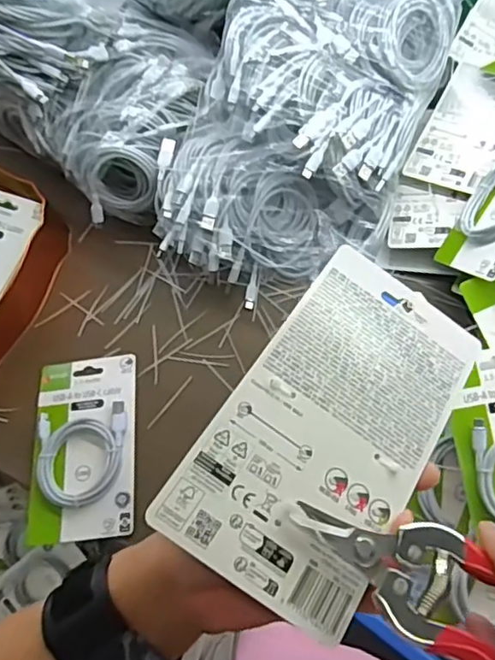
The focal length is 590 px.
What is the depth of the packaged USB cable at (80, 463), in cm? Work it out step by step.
Edges: (82, 361), (80, 542)
Physical size ≈ 18.0 cm
Apparent size = sqrt((82 - 80)^2 + (542 - 361)^2) = 181 px
Depth = focal length * physical size / apparent size = 590 * 18.0 / 181 = 58.7 cm
